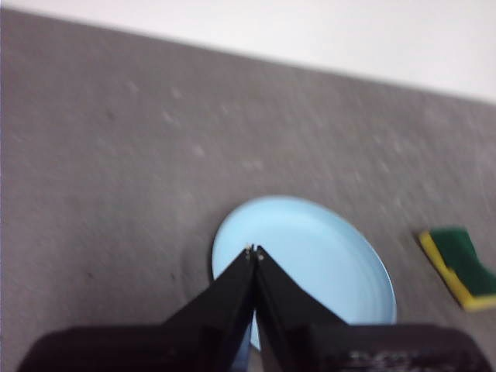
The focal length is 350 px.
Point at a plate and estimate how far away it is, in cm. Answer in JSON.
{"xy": [321, 251], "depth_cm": 41.7}
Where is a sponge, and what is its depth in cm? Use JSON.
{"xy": [448, 247], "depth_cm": 46.3}
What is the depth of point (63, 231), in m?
0.339
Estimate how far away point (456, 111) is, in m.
0.891
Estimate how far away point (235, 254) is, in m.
0.380
